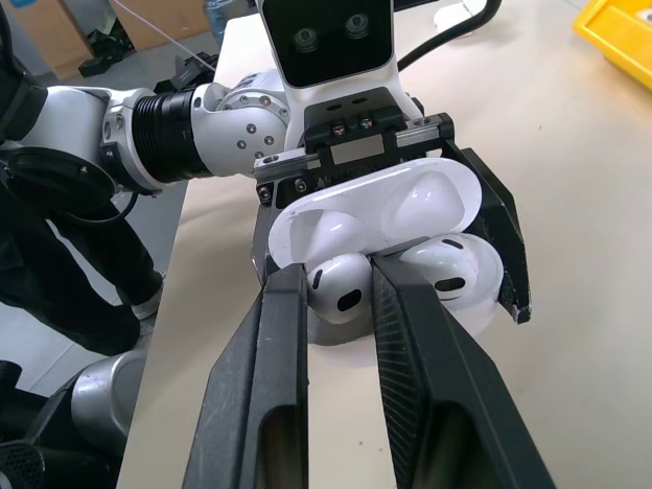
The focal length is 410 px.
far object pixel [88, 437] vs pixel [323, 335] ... Pixel [88, 437]
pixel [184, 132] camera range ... 24.4 centimeters
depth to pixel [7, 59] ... 22.3 centimeters
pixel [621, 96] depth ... 31.3 centimeters
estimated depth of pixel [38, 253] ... 83.2 centimeters
